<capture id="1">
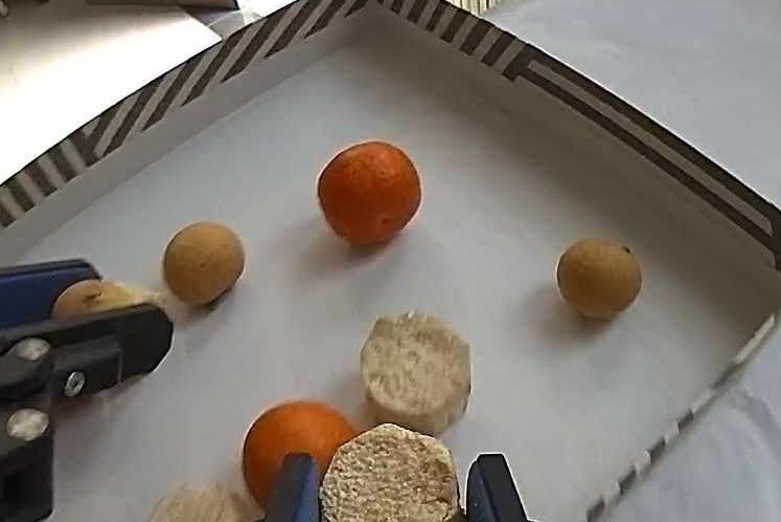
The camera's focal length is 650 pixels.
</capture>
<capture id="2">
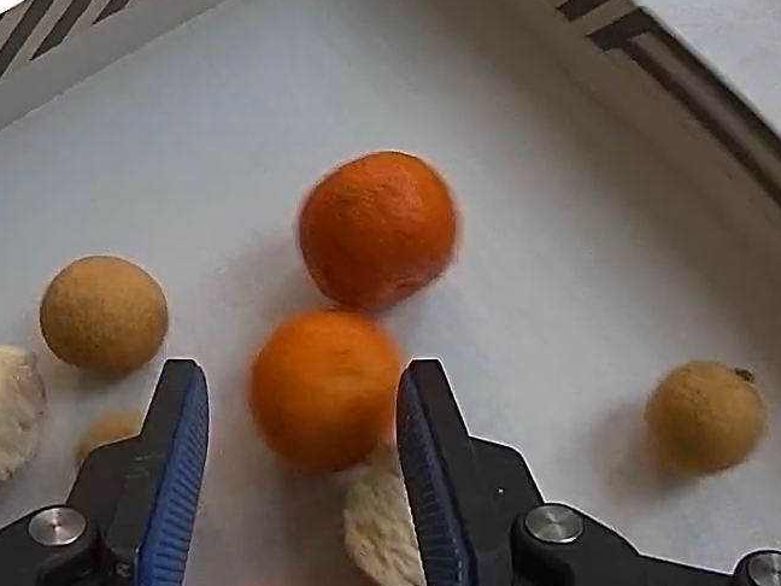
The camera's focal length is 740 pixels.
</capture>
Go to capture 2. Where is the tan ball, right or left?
left
